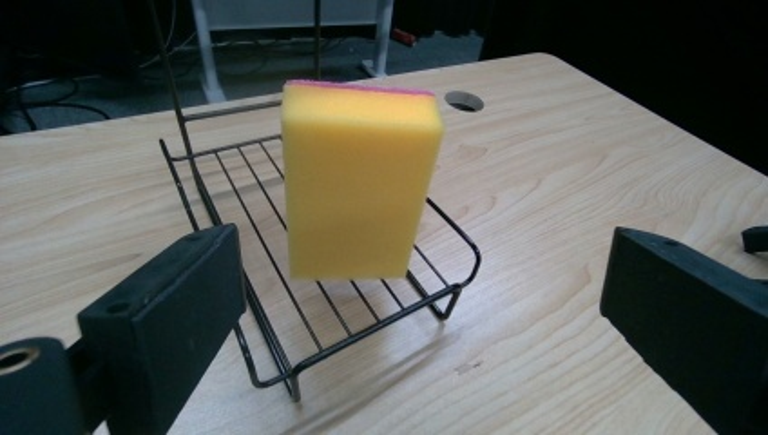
The yellow rectangular foam sponge at (x=361, y=131) is approximately 66 mm in width.
The nearer to the camera, of the rack at (x=312, y=316) and the yellow rectangular foam sponge at (x=361, y=131), is the yellow rectangular foam sponge.
